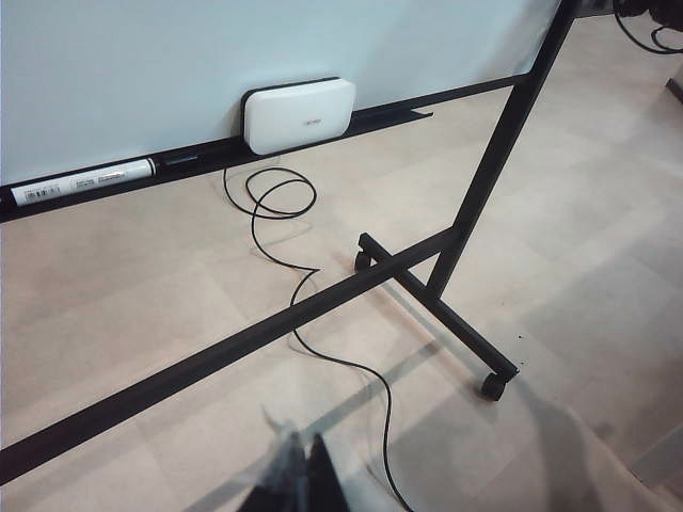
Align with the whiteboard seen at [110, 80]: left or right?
Left.
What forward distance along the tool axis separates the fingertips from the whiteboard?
Approx. 32.6 centimetres.
